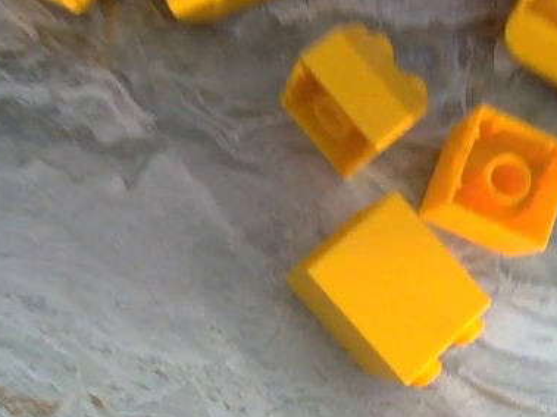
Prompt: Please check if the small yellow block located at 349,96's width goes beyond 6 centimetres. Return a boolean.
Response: false

